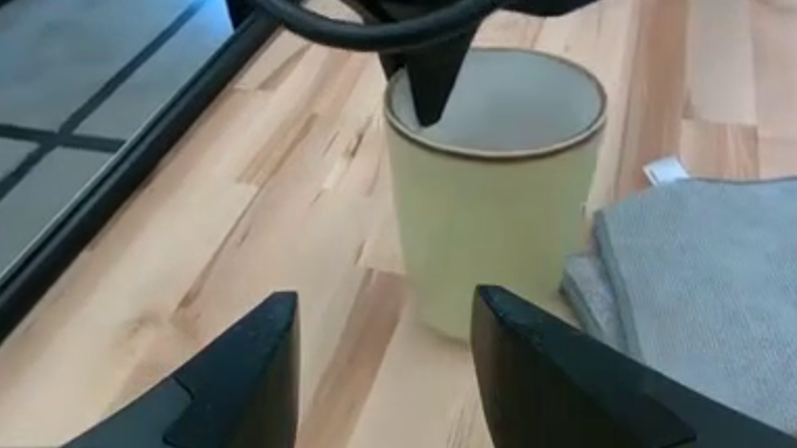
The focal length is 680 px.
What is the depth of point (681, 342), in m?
0.312
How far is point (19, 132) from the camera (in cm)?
232.8
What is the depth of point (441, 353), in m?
0.349
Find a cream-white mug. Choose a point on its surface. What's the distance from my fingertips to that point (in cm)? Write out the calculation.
Where the fingertips would meet: pixel (382, 318), depth: about 11.0 cm
Cream-white mug: pixel (491, 169), depth: about 25.9 cm
Ahead = object depth - fingertip depth = 25.9 - 11.0 = 14.9 cm
Right of the fingertips: about 5.5 cm
Down from the fingertips: about -3.1 cm
Straight-line distance = sqrt(ahead^2 + right^2 + down^2) = sqrt(14.9^2 + 5.5^2 + (-3.1)^2) = 16.2 cm
